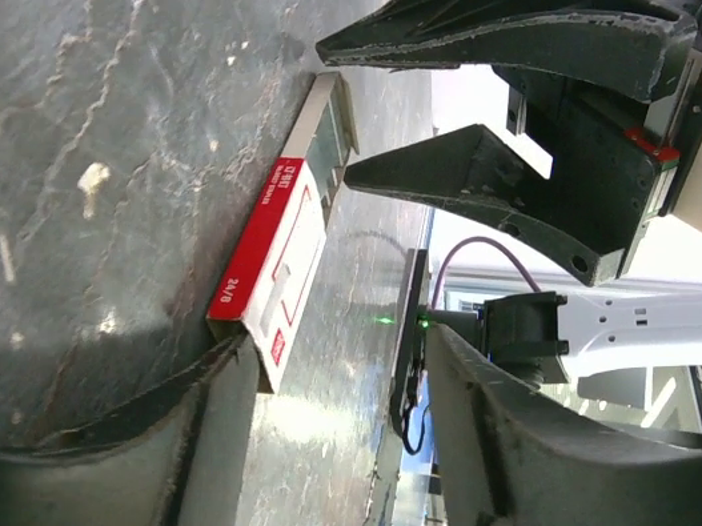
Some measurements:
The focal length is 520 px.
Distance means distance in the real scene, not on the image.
[request] Can you measure the spot at pixel <557, 145> to the spot at pixel <307, 63>? Tell me briefly.
[reply] About 107 mm.
[request] Determine whether the spot at pixel <556, 276> or the spot at pixel <348, 5> is closer to the camera. Tell me briefly.
[reply] The spot at pixel <348, 5> is closer to the camera.
[request] Depth-wise, which is further back, the spot at pixel <307, 63> or the spot at pixel <546, 337>? Tell me briefly.
[reply] That would be the spot at pixel <546, 337>.
[request] Which one's nearer, the spot at pixel <557, 145> or the spot at pixel <436, 40>? Tell me briefly.
[reply] The spot at pixel <436, 40> is closest.
[request] What depth would a depth sensor at the camera report for the spot at pixel <473, 208>? Tell me briefly.
[reply] I'd estimate 229 mm.
[request] I'm wondering how far the spot at pixel <473, 208> is from the spot at pixel <546, 337>. Tell me briefly.
[reply] Around 283 mm.
[request] Report the point-to-point distance between the spot at pixel <348, 5> and the spot at pixel <556, 276>. Tell me briefly.
[reply] Approximately 667 mm.
